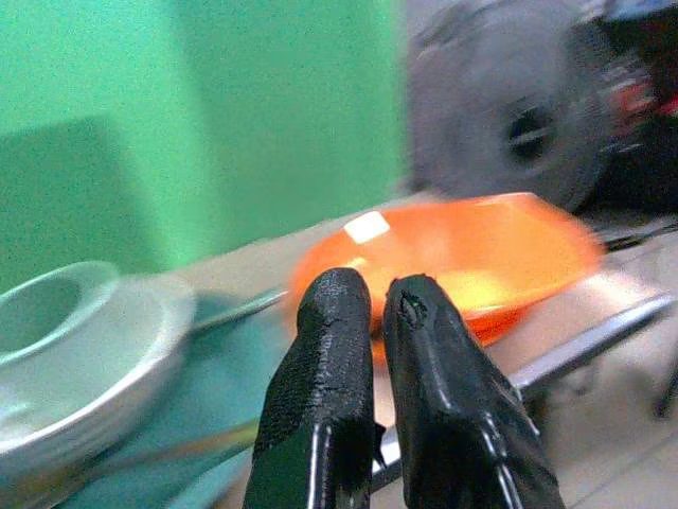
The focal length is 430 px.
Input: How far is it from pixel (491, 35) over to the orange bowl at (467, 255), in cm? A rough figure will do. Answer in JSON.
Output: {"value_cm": 53}
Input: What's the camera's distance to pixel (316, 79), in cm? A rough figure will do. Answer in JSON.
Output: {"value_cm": 48}
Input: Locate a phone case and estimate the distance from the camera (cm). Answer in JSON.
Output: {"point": null, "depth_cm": null}
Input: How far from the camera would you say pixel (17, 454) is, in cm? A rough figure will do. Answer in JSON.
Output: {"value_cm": 21}
